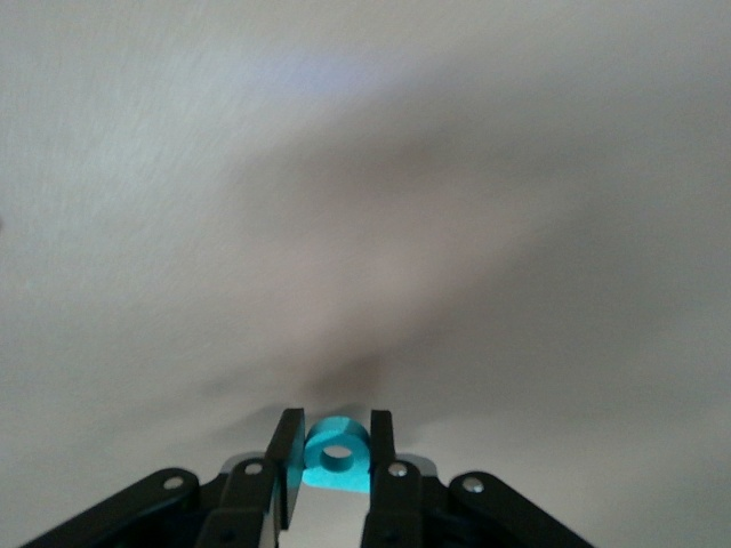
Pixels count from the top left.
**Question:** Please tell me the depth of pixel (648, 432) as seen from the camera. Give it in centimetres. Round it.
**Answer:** It's about 18 cm away.

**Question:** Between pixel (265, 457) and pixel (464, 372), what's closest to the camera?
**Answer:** Pixel (265, 457), it seems.

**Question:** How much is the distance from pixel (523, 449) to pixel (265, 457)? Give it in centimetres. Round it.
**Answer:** roughly 11 cm

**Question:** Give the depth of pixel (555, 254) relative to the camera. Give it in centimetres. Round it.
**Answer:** It's 16 cm away.

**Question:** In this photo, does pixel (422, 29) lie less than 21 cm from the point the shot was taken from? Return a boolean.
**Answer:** true

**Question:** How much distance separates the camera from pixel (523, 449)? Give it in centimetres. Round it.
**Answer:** Its depth is about 18 cm.

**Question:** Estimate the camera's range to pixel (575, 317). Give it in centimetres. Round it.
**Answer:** That's 16 cm.

